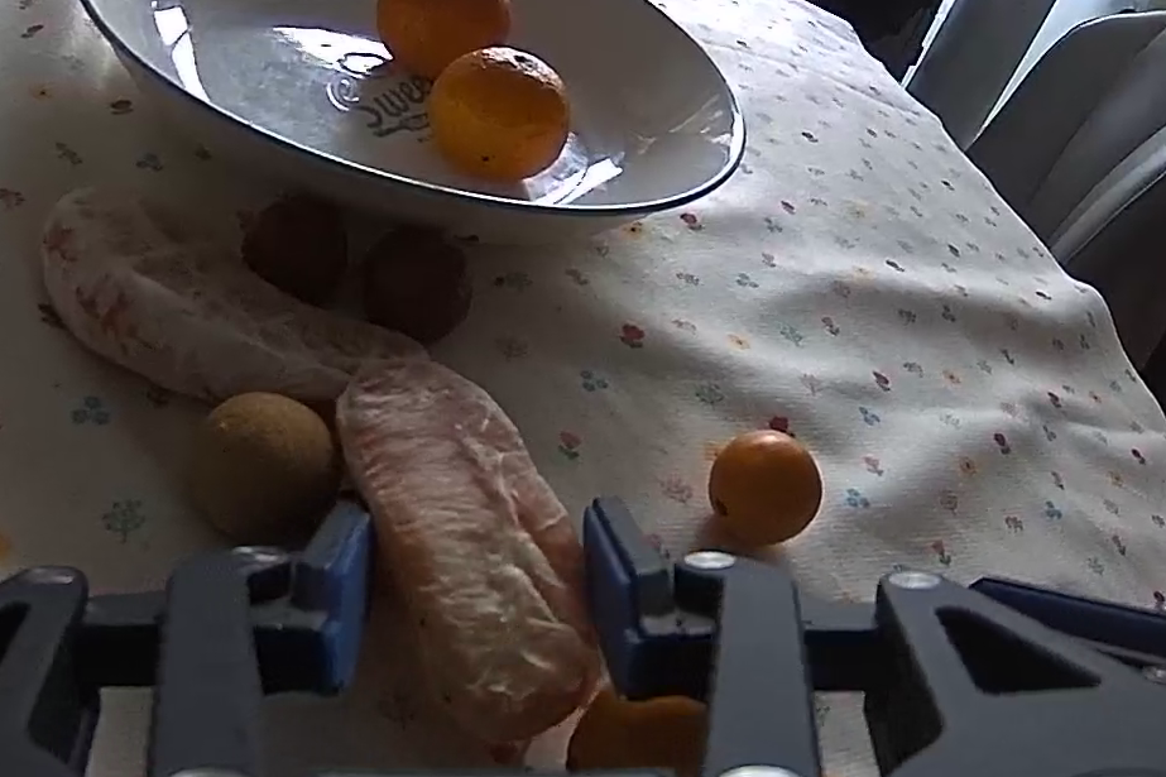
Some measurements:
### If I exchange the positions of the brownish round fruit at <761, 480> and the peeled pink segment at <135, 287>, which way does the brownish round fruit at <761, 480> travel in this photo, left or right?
left

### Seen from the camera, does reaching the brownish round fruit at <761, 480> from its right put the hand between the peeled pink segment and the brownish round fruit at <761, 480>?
no

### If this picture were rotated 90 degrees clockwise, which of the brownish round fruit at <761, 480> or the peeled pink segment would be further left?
the brownish round fruit

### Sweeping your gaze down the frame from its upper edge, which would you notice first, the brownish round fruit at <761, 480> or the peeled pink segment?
the peeled pink segment

